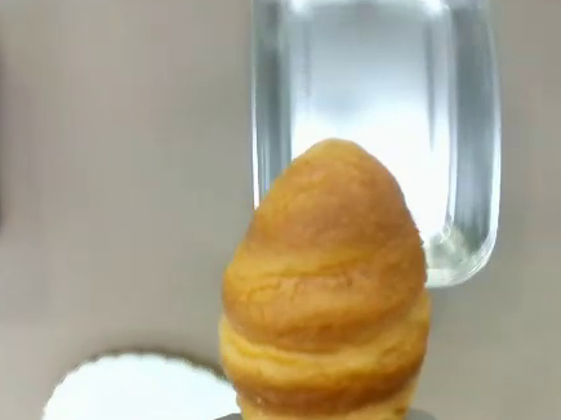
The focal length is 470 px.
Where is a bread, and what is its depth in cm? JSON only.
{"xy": [324, 290], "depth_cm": 8.7}
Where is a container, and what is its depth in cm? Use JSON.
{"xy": [366, 57], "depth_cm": 26.6}
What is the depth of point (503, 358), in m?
0.303
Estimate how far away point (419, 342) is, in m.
0.099
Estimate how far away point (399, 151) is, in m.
0.278
